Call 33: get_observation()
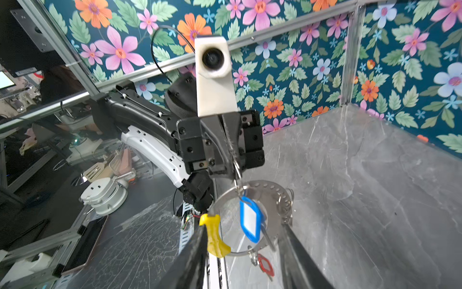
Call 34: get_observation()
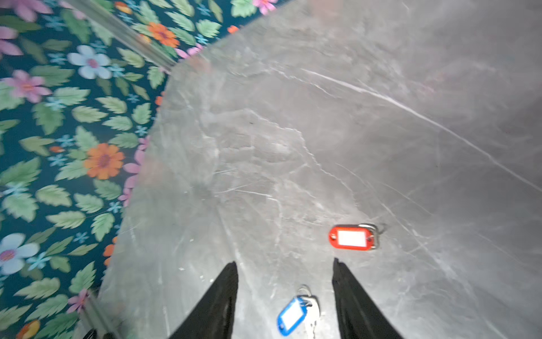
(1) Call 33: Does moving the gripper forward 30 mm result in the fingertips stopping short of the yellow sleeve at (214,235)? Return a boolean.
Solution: False
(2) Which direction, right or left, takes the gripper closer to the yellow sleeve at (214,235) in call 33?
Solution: Left.
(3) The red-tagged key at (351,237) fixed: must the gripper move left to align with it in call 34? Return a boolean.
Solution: False
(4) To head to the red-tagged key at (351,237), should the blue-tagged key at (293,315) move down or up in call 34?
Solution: Up.
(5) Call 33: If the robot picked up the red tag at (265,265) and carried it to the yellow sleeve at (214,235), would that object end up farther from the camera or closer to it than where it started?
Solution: Farther.
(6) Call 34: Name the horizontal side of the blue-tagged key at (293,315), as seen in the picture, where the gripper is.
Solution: Left.
